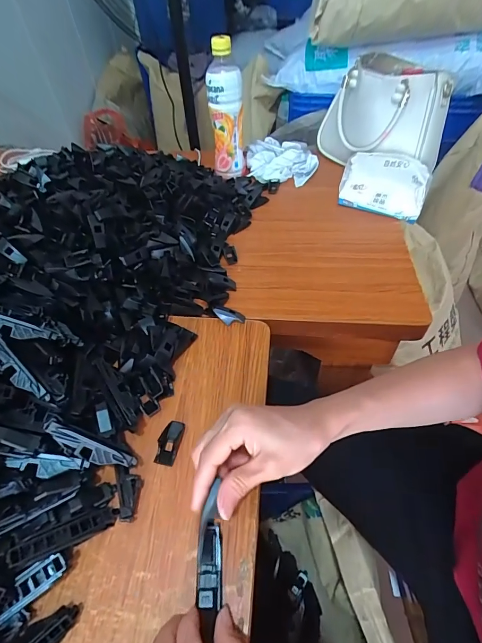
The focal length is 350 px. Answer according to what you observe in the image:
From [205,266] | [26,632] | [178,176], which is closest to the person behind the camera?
[26,632]

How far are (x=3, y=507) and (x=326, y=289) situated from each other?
1.347 feet

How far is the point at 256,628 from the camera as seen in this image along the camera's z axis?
1.786ft

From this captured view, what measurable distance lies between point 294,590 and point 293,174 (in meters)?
0.740

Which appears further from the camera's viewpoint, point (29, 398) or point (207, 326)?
point (207, 326)

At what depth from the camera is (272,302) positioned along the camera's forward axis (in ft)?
1.510

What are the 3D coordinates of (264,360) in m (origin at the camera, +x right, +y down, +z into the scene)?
(0.027, 0.045, 0.399)

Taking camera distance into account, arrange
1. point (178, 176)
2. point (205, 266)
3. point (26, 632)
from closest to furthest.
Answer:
1. point (26, 632)
2. point (205, 266)
3. point (178, 176)

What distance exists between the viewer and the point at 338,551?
1.528 ft

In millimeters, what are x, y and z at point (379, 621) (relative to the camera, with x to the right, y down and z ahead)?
(158, 343, 395)

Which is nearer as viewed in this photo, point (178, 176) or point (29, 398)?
point (29, 398)

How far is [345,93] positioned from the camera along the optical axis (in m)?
0.597

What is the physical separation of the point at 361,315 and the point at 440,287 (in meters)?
0.349

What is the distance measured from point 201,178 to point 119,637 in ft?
1.961

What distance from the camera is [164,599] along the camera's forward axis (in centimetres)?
26.4

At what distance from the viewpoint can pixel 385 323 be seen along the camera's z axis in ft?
1.407

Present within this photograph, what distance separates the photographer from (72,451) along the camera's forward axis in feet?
0.978

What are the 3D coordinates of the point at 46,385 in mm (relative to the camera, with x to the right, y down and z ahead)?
(-181, 60, 322)

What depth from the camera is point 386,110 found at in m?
0.590

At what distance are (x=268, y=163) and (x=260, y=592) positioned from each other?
29.79 inches

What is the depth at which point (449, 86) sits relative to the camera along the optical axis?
0.533 metres

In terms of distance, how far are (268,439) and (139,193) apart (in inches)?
15.57

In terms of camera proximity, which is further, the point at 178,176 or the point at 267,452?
the point at 178,176
